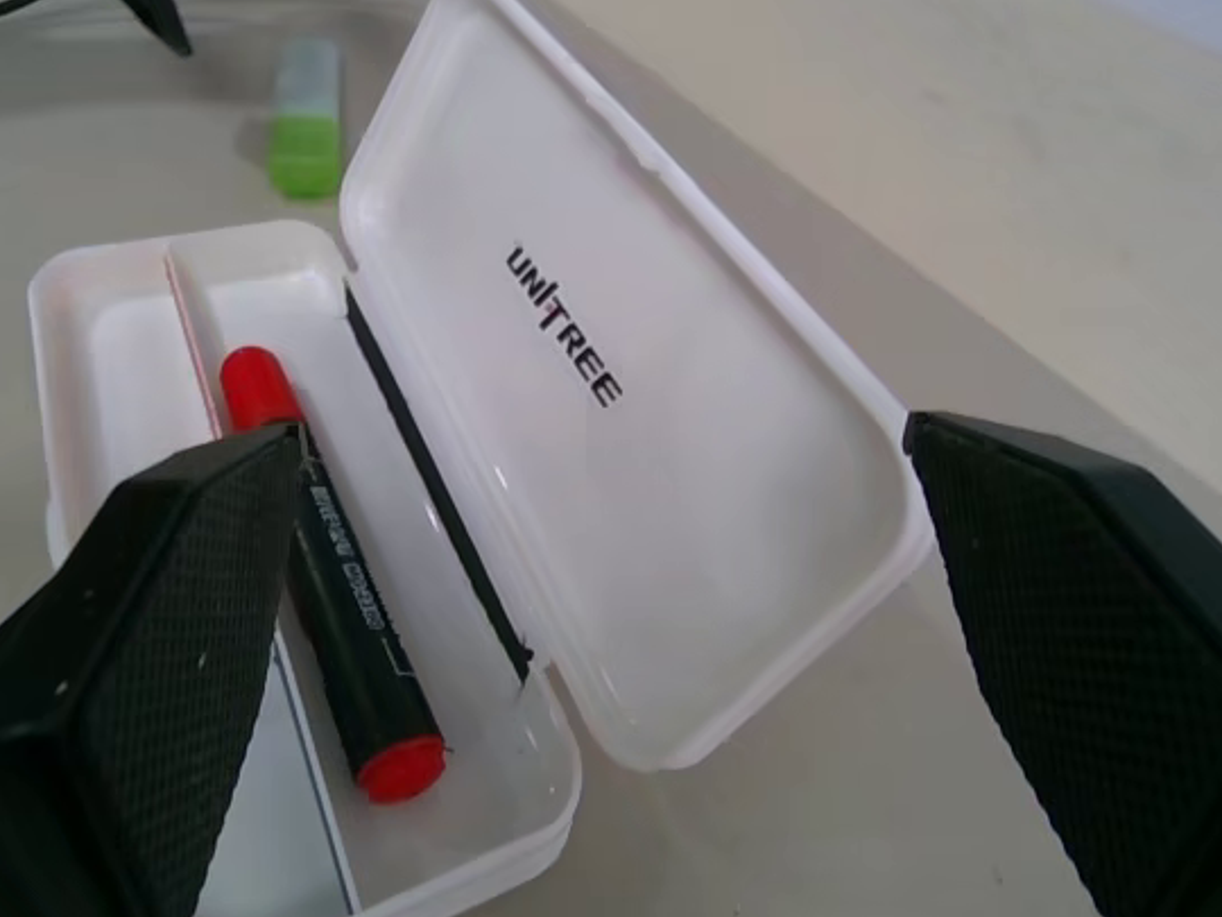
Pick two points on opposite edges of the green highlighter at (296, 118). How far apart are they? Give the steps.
Physical span ≈ 2.4 cm
Endpoints: (272, 118), (338, 118)
Span in pixels = 338 - 272 = 66 px
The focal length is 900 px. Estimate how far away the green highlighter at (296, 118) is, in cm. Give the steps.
Distance = focal length · physical span / span in pixels = 900 · 2.4 / 66 = 32.7 cm
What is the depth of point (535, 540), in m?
0.196
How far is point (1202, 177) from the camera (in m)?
0.432
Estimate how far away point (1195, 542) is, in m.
0.066
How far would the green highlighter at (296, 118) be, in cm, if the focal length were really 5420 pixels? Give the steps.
Distance = focal length · physical span / span in pixels = 5420 · 2.4 / 66 = 197.1 cm
